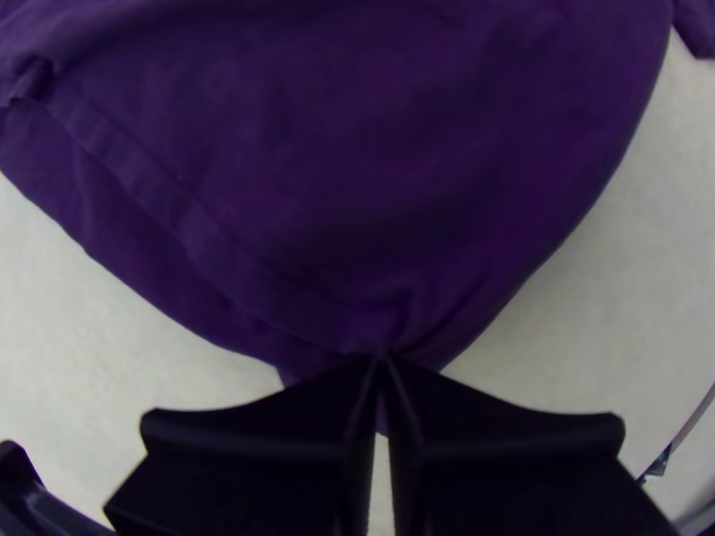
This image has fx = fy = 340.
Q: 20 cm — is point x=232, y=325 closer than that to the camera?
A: Yes
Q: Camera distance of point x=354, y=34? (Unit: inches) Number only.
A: 4.0
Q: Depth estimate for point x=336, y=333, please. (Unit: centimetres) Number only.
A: 11.4
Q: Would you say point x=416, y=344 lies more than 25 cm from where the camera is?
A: No
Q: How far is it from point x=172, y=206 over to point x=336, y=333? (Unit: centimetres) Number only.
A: 7.7
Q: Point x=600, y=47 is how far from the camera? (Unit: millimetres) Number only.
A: 100
